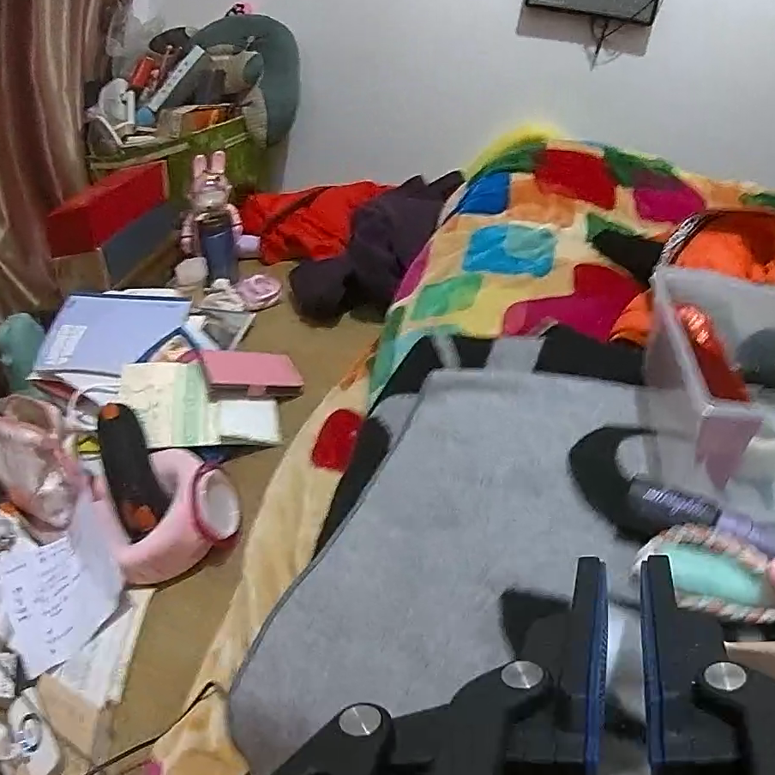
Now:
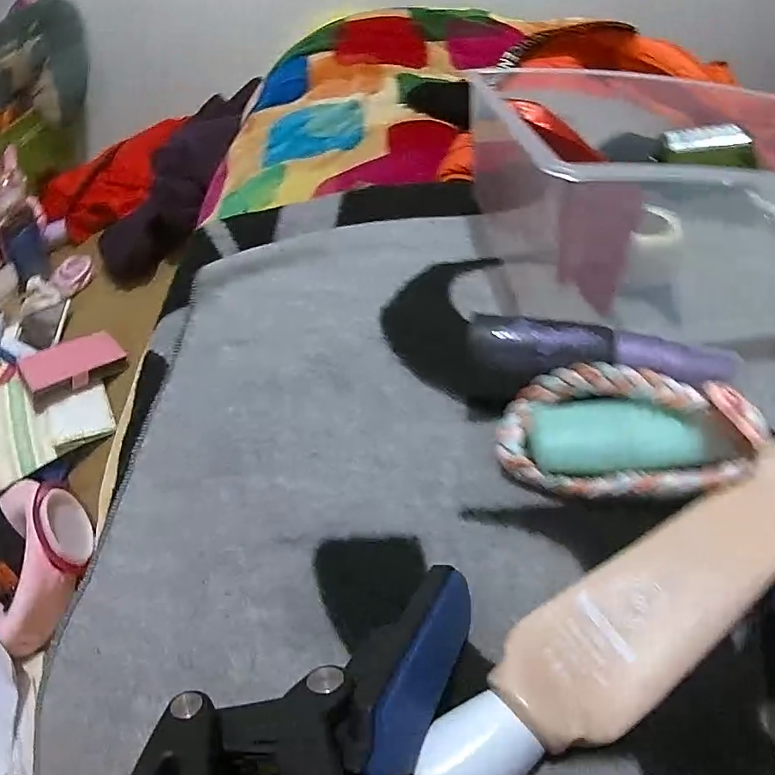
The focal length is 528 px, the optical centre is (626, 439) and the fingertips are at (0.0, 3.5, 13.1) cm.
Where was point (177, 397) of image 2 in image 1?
[406, 462]
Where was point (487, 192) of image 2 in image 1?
[652, 370]
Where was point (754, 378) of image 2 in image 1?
out of view
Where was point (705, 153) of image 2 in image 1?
out of view
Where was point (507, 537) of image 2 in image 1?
[625, 616]
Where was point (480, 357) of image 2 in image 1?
[633, 506]
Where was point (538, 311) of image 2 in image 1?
[675, 479]
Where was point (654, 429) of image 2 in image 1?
[732, 576]
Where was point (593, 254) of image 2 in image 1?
[721, 447]
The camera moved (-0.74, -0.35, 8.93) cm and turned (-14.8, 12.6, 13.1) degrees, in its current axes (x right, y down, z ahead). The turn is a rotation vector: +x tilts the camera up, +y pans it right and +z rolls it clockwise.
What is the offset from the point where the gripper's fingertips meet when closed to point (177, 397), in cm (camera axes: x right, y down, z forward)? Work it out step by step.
Same point in image 1: (406, 462)
Lens distortion: too large to triangulate
Depth ≈ 14.2 cm
Right of the camera ≈ -16.6 cm
Down from the camera ≈ -1.6 cm
From the fingertips = (right, down, depth) − fingertips = (-16.6, -1.6, 14.2) − (0.0, 3.5, 13.1) = (-16.6, -5.1, 1.1) cm
Between the fingers? no
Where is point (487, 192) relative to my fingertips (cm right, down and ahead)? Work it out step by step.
Same point in image 1: (652, 370)
Lens distortion: too large to triangulate
Depth ≈ 21.9 cm
Right of the camera ≈ -6.5 cm
Down from the camera ≈ -11.4 cm
From the fingertips = (right, down, depth) − fingertips = (-6.5, -11.4, 21.9) − (0.0, 3.5, 13.1) = (-6.5, -14.9, 8.8) cm
Between the fingers? no
